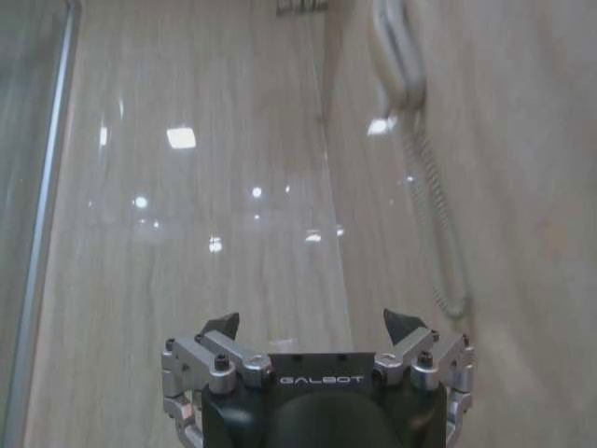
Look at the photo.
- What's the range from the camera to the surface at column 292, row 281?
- approximately 76.7 cm
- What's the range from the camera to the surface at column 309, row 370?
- approximately 12.1 cm
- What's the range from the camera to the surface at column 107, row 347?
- approximately 69.4 cm
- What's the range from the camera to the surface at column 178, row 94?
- approximately 87.6 cm
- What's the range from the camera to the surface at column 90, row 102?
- approximately 84.0 cm
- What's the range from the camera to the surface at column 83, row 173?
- approximately 80.7 cm
